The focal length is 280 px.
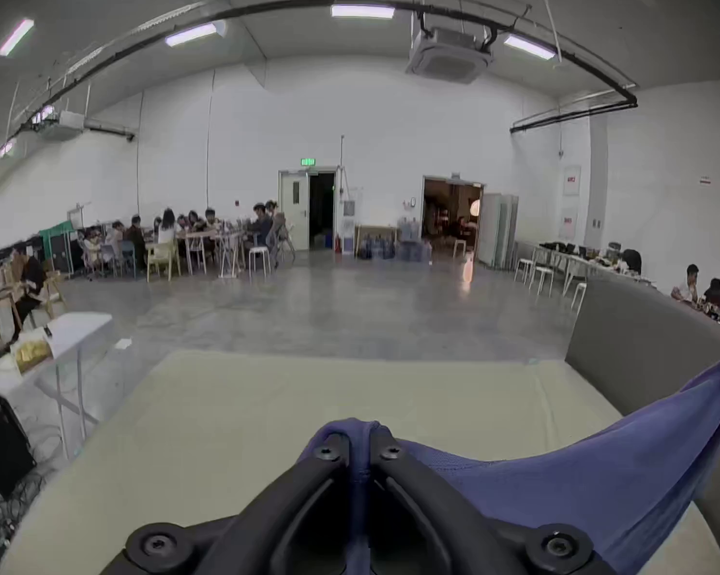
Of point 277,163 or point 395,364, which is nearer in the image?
point 395,364

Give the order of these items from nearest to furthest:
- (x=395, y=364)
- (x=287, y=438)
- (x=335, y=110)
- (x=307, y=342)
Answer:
1. (x=287, y=438)
2. (x=395, y=364)
3. (x=307, y=342)
4. (x=335, y=110)

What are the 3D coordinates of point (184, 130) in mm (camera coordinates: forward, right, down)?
(5677, -4614, -4353)

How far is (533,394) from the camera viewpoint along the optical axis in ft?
2.980

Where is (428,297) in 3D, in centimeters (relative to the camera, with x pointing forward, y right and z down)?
(392.3, 99.3, 14.2)

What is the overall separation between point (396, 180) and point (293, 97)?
334.2cm

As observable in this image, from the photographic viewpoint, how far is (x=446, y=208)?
7.325m

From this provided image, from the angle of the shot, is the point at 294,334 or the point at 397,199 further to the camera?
the point at 397,199

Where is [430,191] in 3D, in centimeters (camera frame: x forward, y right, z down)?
(697.0, 186.6, -258.4)

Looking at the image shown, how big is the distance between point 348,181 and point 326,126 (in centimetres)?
151.4

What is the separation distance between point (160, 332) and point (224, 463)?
8.180 feet

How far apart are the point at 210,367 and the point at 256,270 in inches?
167.76

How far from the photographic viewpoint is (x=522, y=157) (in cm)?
629.3

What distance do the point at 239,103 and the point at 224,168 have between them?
1799 mm

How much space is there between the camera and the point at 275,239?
4955 millimetres

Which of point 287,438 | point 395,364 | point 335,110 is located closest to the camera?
point 287,438

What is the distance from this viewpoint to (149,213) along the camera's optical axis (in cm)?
621.2

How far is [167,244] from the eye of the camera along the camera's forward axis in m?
4.071

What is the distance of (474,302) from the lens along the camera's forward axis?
3.815m

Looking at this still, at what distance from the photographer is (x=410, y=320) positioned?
10.118ft

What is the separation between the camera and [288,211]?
664.5 centimetres

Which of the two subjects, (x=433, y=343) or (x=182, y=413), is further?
(x=433, y=343)

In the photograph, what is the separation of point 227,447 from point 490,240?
686.8 cm
